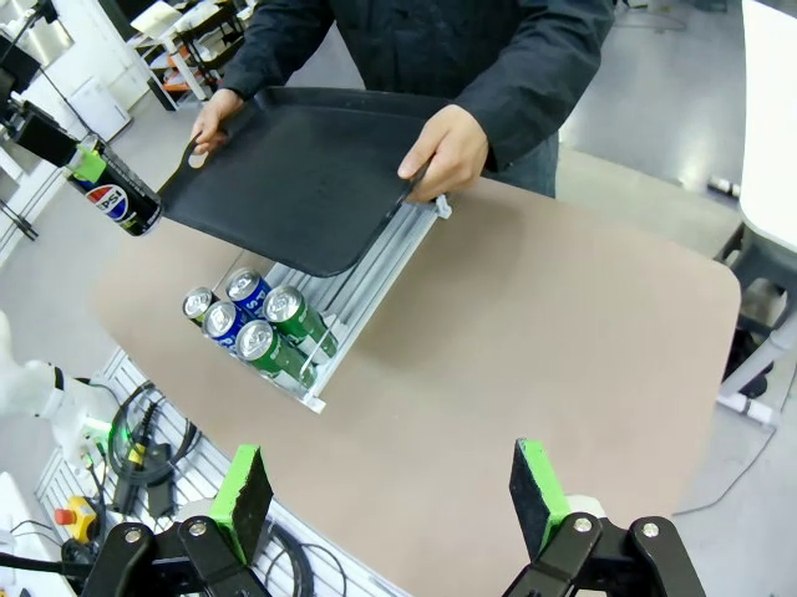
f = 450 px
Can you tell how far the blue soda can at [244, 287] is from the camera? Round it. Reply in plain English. The camera's distance to the blue soda can at [244, 287] comes out to 56 cm.
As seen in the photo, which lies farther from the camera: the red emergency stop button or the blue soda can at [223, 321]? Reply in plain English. Given the red emergency stop button and the blue soda can at [223, 321], the farther one from the lens is the red emergency stop button.
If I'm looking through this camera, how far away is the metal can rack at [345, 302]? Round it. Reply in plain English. The depth at the metal can rack at [345, 302] is 68 cm.
